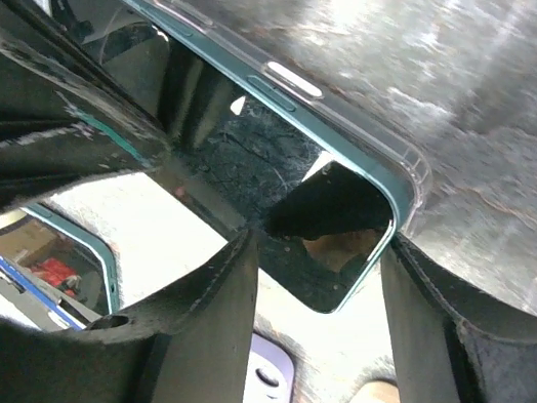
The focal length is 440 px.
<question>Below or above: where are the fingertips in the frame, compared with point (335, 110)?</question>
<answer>Below</answer>
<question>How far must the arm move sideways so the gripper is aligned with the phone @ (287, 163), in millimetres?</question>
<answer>11 millimetres to the left</answer>
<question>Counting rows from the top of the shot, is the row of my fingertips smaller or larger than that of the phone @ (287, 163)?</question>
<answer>Larger</answer>
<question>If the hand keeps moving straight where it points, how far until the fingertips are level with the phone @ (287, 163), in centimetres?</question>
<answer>Approximately 1.9 centimetres</answer>
